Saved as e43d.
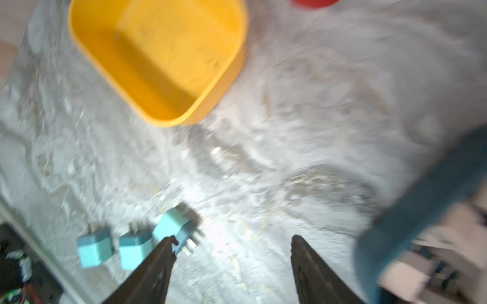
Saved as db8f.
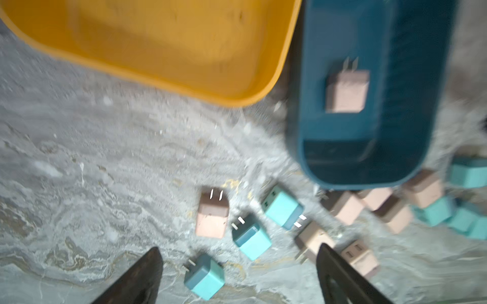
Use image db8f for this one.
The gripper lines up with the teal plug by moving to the right.
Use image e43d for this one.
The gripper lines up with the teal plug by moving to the left.
